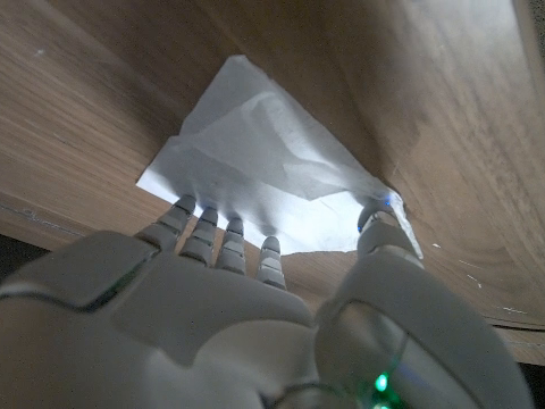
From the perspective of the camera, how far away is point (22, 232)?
414mm

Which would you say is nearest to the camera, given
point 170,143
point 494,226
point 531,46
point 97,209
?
point 531,46

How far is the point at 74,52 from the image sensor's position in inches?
3.97

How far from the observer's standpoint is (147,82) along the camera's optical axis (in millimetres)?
109

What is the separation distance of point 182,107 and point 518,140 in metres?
0.145

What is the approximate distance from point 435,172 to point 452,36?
2.71 inches

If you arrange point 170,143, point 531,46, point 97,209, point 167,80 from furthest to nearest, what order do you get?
point 97,209 > point 170,143 > point 167,80 > point 531,46

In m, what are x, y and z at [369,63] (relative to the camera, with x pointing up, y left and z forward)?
(0.045, -0.033, 0.091)

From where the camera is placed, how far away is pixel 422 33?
8.2 cm

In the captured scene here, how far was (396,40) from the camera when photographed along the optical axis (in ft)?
0.276

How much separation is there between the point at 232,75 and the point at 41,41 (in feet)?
0.262

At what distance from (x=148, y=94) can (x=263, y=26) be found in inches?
2.49

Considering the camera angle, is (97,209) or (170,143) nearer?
(170,143)

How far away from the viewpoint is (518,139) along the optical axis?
0.113m

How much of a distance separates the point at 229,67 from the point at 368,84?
0.173 feet

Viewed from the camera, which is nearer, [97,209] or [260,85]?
[260,85]

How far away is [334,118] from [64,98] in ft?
0.445

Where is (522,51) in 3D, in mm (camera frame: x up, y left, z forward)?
(42, -75, 84)

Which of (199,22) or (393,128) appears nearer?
(199,22)

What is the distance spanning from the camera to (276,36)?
8.7 cm

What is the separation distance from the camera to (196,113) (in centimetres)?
11.9

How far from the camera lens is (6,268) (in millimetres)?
463

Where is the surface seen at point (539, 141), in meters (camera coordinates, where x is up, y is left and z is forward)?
(0.023, -0.108, 0.112)
